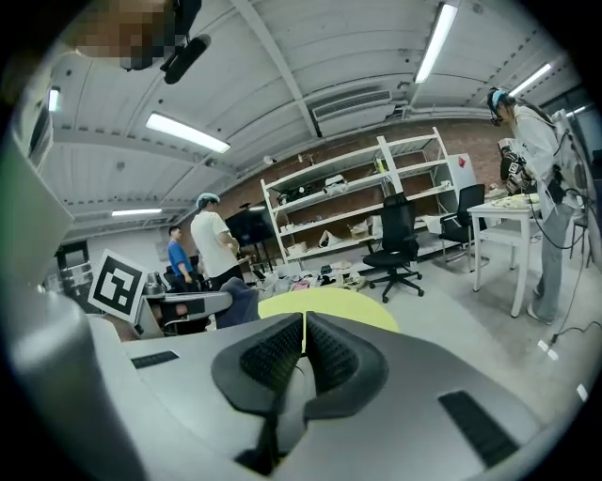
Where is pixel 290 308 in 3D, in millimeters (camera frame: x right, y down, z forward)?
(-58, 247, 510)

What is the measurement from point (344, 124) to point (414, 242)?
2409 millimetres

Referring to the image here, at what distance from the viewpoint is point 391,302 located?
1.393m

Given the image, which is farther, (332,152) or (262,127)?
(332,152)

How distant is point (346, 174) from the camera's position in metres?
2.614

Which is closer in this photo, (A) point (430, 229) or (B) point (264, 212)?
(A) point (430, 229)

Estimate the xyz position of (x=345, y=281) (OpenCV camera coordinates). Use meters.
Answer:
(0.608, 0.575, 2.080)

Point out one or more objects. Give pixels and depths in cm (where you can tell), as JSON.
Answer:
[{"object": "office chair", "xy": [401, 246], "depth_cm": 156.7}, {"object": "white desk", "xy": [508, 211]}]

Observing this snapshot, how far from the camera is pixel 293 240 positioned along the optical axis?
305.2 centimetres

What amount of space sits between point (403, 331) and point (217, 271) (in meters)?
1.823

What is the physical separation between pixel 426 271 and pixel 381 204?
1.200 metres

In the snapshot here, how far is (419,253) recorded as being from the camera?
1960 millimetres

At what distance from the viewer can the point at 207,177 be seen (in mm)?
2968

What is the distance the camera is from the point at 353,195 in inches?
104.43

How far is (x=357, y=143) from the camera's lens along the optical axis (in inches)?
97.44

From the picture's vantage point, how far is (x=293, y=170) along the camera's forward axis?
9.459 ft

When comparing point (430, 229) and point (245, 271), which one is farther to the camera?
point (245, 271)

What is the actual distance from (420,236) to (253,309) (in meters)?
3.076
